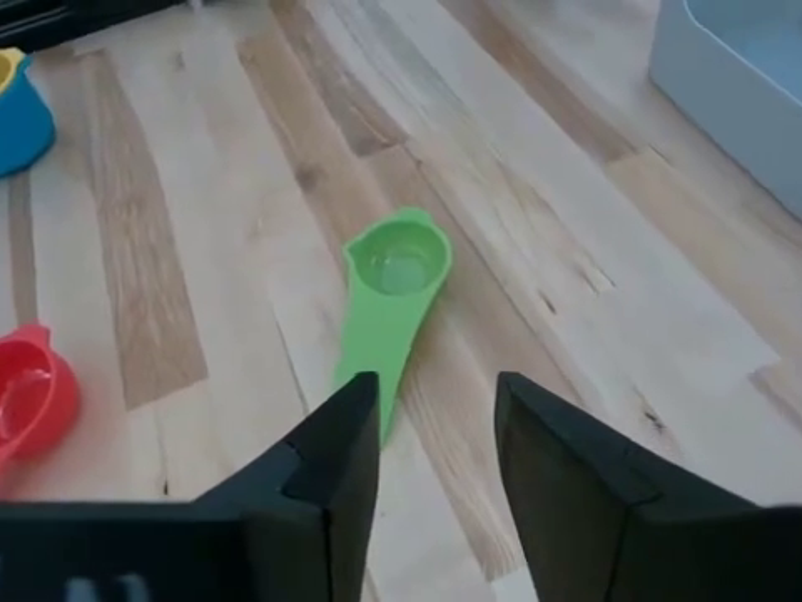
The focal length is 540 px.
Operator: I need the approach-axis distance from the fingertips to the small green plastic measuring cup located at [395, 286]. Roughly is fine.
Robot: 18 centimetres
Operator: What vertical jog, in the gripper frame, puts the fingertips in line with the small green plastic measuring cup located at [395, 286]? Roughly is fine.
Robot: 4 centimetres down
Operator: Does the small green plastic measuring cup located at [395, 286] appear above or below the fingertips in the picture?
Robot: above
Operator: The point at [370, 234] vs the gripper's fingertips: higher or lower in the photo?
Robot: higher
